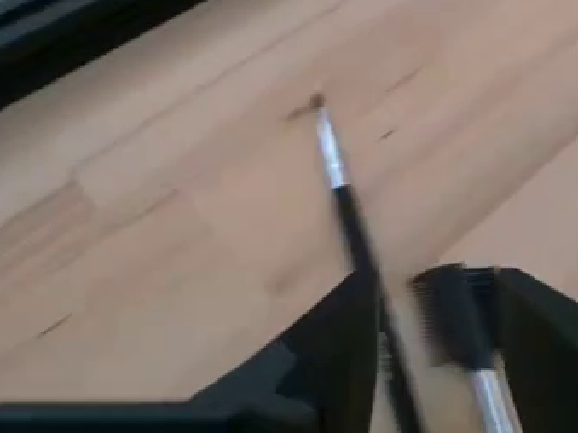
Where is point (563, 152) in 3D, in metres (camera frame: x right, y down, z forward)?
(0.081, -0.019, 0.153)

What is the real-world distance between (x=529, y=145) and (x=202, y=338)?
0.347ft

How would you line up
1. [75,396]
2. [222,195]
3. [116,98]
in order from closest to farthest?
1. [75,396]
2. [222,195]
3. [116,98]

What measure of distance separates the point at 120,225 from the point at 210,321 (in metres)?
0.04

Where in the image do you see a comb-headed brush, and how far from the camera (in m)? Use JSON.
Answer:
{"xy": [457, 323], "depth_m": 0.130}

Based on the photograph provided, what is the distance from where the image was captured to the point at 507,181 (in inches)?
5.92

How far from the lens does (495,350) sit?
4.98 inches

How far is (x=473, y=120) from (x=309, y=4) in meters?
0.07

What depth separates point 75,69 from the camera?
0.19m

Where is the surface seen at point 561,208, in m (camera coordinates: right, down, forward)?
(0.076, -0.002, 0.144)

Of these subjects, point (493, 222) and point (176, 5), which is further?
point (176, 5)

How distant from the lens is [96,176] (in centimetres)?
16.6

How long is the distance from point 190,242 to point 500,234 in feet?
0.27

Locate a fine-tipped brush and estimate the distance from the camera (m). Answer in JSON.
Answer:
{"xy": [350, 222], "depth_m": 0.148}

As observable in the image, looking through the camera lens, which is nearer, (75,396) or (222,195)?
(75,396)

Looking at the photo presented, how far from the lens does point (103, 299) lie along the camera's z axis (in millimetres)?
147

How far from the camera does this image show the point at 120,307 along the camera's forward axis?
0.15 metres

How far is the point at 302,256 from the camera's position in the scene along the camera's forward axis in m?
0.15

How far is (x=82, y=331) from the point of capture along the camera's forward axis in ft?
0.47
